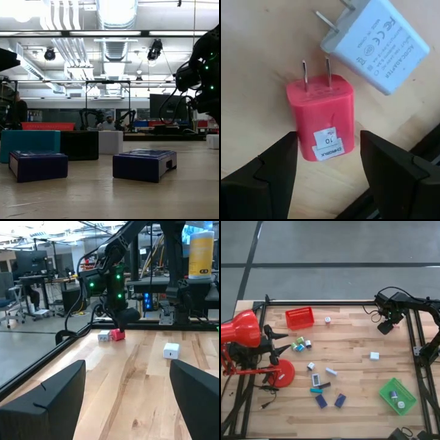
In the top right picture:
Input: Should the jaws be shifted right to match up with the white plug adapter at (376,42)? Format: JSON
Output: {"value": true}
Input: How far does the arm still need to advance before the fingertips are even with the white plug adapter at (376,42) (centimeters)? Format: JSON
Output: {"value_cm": 1.0}
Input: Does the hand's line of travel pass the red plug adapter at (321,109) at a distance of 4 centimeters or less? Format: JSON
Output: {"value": true}
